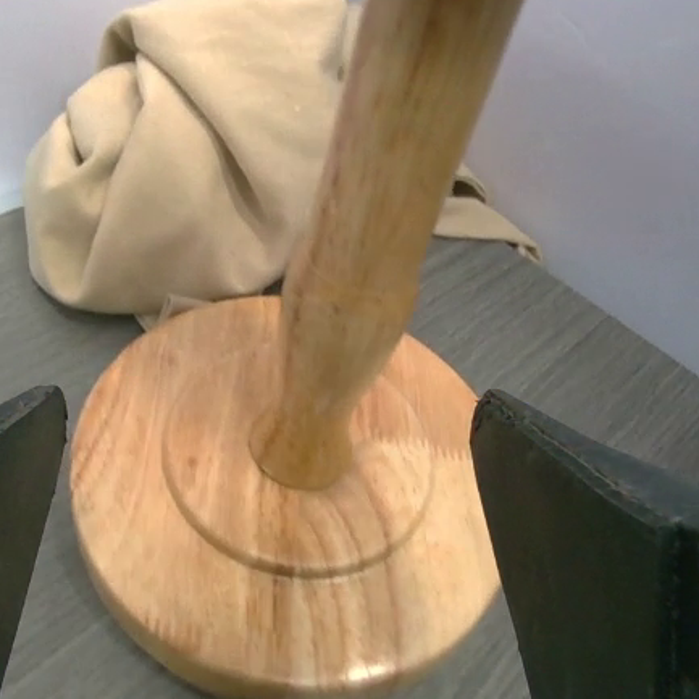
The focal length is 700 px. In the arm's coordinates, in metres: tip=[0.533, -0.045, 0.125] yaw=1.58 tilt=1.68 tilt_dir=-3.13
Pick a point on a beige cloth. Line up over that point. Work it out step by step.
Beige cloth: at (176, 159)
Spot straight below the gripper: (239, 582)
Offset right in the image ≈ -0.034 m
Offset up in the image ≈ 0.153 m
Image right, in the arm's axes = (cos(yaw), sin(yaw)) = (cos(1.58), sin(1.58)) = (-0.009, 1.000)
Image up, in the arm's axes = (-sin(yaw), cos(yaw)) = (-1.000, -0.009)
Move = offset right · image right + offset up · image up = -0.034 · (-0.009, 1.000) + 0.153 · (-1.000, -0.009) = (-0.153, -0.035) m
Goal = tip + move = (0.533, -0.045) + (-0.153, -0.035) = (0.380, -0.080) m
Length of the move = √((-0.153)² + (-0.035)²) = 0.157 m
Lined up to begin with (within 0.02 m)? 0.157 ≥ 0.02, so no
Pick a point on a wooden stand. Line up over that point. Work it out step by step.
Wooden stand: at (281, 528)
Spot straight below the gripper: (239, 582)
Offset right in the image ≈ 0.012 m
Offset up in the image ≈ 0.016 m
Image right, in the arm's axes = (cos(yaw), sin(yaw)) = (cos(1.58), sin(1.58)) = (-0.009, 1.000)
Image up, in the arm's axes = (-sin(yaw), cos(yaw)) = (-1.000, -0.009)
Move = offset right · image right + offset up · image up = 0.012 · (-0.009, 1.000) + 0.016 · (-1.000, -0.009) = (-0.016, 0.012) m
Goal = tip + move = (0.533, -0.045) + (-0.016, 0.012) = (0.517, -0.033) m
Length of the move = √((-0.016)² + 0.012²) = 0.02000 m
Lined up to begin with (within 0.02 m)? 0.02000 ≥ 0.02, so no
